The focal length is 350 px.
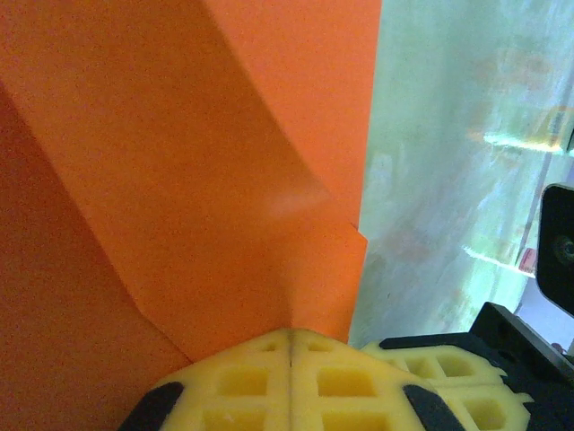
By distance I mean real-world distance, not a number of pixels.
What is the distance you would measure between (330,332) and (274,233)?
0.049m

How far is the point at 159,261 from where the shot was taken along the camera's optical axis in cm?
5.9

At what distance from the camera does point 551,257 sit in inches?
4.65

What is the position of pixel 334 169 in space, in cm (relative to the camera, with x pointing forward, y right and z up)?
(8.5, 1.1, 1.1)

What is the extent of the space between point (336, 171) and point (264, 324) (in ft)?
0.134

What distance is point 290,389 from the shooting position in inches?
2.45

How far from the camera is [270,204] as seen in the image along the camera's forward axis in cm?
7.2

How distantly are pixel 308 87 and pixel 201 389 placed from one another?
0.198 feet

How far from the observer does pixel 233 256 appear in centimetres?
7.0

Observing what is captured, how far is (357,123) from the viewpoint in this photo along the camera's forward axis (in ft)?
0.284

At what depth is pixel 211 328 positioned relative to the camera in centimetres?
7.3

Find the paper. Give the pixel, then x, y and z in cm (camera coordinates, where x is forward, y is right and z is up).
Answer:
(207, 180), at (6.0, -1.4, 0.6)

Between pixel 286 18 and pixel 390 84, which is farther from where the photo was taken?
pixel 390 84

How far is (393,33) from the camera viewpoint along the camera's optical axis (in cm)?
8.7

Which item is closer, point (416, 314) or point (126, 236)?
point (126, 236)

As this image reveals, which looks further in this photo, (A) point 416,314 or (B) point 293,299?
(A) point 416,314

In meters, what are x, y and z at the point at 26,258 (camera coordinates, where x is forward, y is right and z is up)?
(0.045, -0.034, -0.006)

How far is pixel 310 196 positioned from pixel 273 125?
21mm
